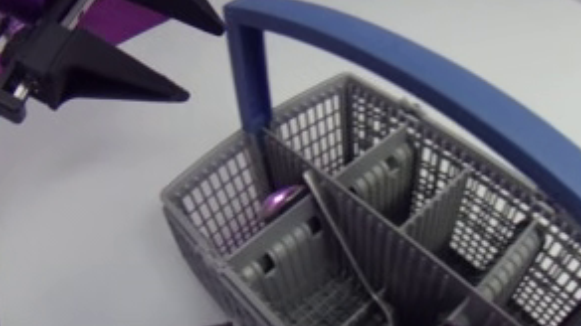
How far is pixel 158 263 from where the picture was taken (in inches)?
14.23

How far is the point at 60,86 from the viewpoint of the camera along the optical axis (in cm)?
22.0

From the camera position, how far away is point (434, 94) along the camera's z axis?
13.6cm

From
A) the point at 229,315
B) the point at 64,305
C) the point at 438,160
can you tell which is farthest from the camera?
the point at 64,305

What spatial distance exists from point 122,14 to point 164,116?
332 millimetres

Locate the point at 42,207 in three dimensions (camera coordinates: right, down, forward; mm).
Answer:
(-265, 40, 429)

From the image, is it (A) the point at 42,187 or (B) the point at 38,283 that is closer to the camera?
(B) the point at 38,283

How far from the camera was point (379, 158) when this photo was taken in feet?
0.92

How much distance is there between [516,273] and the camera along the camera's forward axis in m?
0.22

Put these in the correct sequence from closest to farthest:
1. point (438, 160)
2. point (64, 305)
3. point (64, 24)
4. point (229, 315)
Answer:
point (64, 24) < point (438, 160) < point (229, 315) < point (64, 305)

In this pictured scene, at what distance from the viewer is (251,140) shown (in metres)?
0.29

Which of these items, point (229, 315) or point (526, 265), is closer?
point (526, 265)

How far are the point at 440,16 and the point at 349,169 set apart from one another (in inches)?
15.93

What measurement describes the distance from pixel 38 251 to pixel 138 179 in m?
0.12

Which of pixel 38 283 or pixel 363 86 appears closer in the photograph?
pixel 363 86

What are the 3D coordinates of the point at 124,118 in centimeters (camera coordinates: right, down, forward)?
(-19.5, -5.6, 50.6)

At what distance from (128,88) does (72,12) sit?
5.9cm

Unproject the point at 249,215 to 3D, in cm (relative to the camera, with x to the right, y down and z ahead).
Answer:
(-3.1, 3.9, 33.7)

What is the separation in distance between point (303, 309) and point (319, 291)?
1.8 centimetres

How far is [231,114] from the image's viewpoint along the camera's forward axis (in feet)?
1.57

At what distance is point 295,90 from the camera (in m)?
0.49

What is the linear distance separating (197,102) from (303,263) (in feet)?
0.89

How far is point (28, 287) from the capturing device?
362 mm
